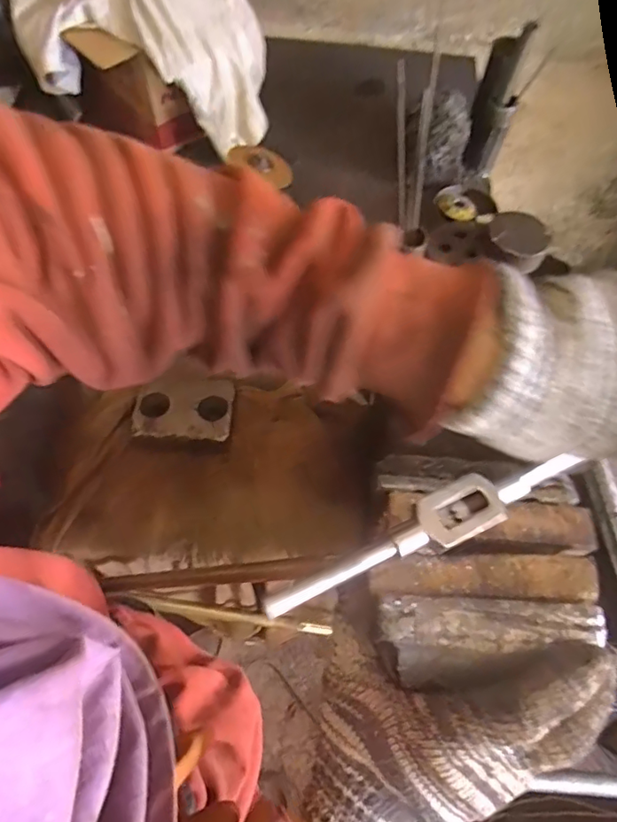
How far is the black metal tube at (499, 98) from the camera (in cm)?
69.4
